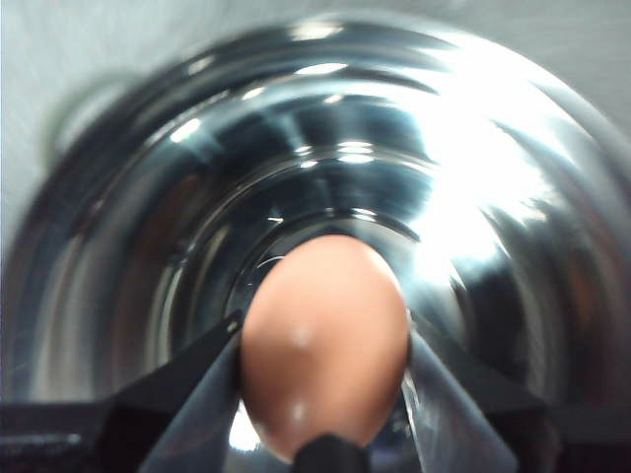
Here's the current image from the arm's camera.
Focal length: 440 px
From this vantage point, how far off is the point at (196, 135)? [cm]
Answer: roughly 17.9 centimeters
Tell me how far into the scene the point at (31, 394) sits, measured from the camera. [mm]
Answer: roughly 148 millimeters
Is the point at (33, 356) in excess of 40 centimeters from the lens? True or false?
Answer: false
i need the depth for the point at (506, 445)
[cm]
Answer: roughly 7.0 centimeters
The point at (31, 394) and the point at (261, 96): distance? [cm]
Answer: roughly 13.4 centimeters
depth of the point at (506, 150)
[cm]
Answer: roughly 17.4 centimeters
